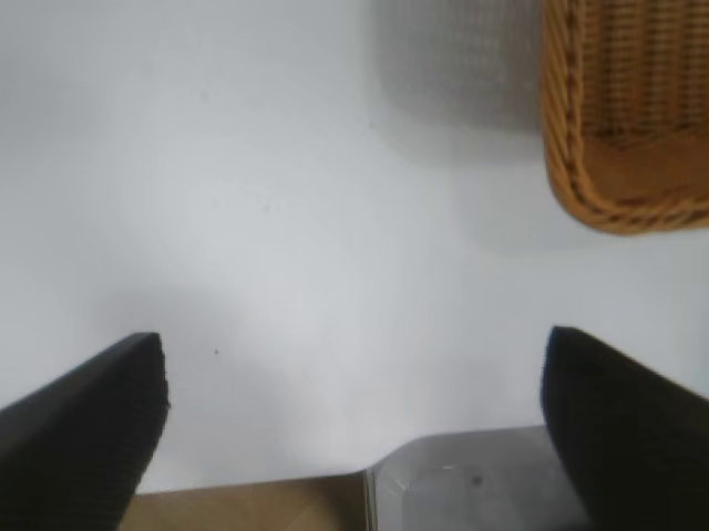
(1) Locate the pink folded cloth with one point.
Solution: The camera can't see the pink folded cloth from here.
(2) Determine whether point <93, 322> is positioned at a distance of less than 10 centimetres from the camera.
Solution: nope
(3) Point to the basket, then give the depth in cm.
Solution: <626, 111>, 31.3 centimetres
